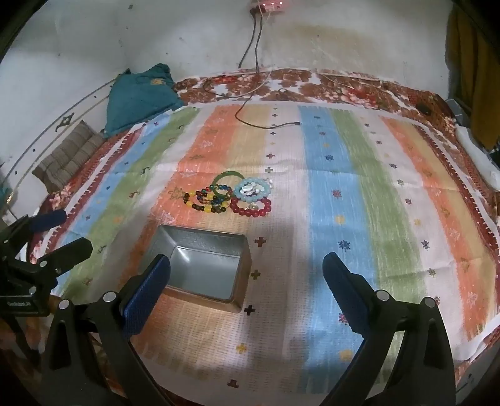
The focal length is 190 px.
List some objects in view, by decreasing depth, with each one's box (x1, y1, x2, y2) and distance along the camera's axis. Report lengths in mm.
- teal pillow: [104, 64, 184, 138], 723 mm
- light blue bead bracelet: [233, 177, 271, 203], 382 mm
- black and yellow bracelet: [183, 185, 232, 213], 371 mm
- red bead bracelet: [229, 197, 272, 218], 349 mm
- metal loaf pan: [140, 225, 252, 313], 278 mm

